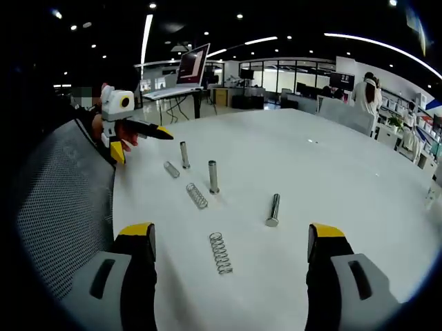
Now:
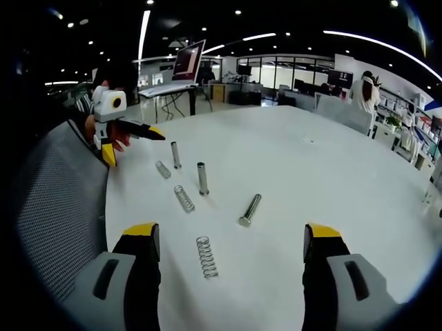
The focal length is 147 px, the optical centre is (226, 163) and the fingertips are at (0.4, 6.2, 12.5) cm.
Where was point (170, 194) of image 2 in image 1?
[181, 192]
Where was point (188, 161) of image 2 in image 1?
[196, 161]
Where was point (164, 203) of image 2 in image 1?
[173, 202]
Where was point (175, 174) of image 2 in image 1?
[183, 174]
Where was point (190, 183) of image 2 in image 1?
[200, 182]
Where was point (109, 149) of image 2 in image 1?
[118, 146]
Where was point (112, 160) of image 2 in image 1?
[121, 157]
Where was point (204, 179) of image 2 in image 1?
[214, 177]
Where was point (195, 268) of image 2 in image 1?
[208, 265]
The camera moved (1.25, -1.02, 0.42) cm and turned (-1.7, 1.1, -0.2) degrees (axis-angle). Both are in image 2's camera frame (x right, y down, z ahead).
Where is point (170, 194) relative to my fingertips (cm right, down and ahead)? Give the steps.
Match in image 1: (181, 192)
Lens distortion: small
Without the rotation = (181, 192) rotated by (1.7, -1.1, 0.2) degrees = (178, 187)
Disparity in x = 178 - 170 = 8 px, too small to triangulate
Depth by eye ~ 23.8 cm
Right of the camera ~ -9.7 cm
Down from the camera ~ 5.3 cm
Offset = (right, down, depth) - fingertips = (-9.7, 5.3, 23.8) - (0.4, 6.2, 12.5) = (-10.1, -0.9, 11.3) cm
Is that point where the fingertips would close? no
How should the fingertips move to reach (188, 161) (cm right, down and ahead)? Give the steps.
Match in image 1: (196, 161)
Lens distortion: small
Without the rotation = (196, 161) rotated by (1.7, -1.1, 0.2) degrees = (193, 157)
Disparity in x = 193 - 188 = 5 px, too small to triangulate
Depth by eye ~ 33.3 cm
Right of the camera ~ -8.7 cm
Down from the camera ~ -0.6 cm
Offset = (right, down, depth) - fingertips = (-8.7, -0.6, 33.3) - (0.4, 6.2, 12.5) = (-9.1, -6.8, 20.8) cm
Is that point where the fingertips would close? no
